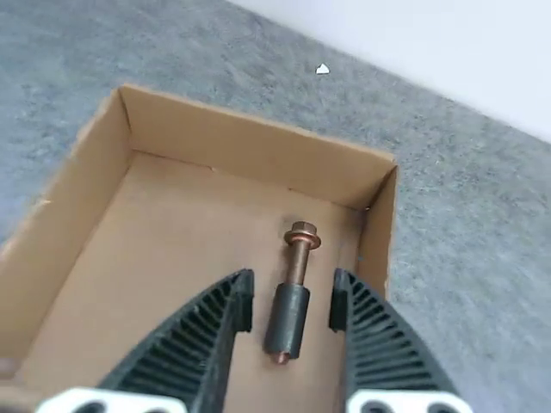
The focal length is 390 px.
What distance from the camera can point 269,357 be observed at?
0.195 m

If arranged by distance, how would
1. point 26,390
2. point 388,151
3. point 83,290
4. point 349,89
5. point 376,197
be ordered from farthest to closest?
point 349,89
point 388,151
point 376,197
point 83,290
point 26,390

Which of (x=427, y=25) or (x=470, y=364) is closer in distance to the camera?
(x=470, y=364)

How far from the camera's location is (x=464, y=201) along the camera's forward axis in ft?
0.853

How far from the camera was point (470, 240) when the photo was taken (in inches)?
9.64

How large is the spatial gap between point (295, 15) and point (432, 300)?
0.819 ft

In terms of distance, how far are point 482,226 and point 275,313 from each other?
0.491 ft

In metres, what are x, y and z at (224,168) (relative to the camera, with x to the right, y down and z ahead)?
(-0.038, -0.024, 0.241)

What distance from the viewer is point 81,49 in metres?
0.292

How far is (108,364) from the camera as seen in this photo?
184 mm

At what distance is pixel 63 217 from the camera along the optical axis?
185 millimetres

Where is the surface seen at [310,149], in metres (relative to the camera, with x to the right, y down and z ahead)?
(0.013, -0.031, 0.211)

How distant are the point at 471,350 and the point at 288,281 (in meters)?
0.105

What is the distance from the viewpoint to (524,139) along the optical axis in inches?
11.71

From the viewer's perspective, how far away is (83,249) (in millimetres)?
210

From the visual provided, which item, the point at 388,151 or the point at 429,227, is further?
the point at 388,151

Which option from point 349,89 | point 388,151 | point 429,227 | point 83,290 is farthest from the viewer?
point 349,89

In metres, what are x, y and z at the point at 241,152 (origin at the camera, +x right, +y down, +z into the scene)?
(-0.026, -0.031, 0.226)

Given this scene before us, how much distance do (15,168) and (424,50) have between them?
290mm

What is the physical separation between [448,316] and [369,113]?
0.508 feet

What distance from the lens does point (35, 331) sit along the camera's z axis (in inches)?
7.29

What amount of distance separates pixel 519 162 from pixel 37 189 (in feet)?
1.055
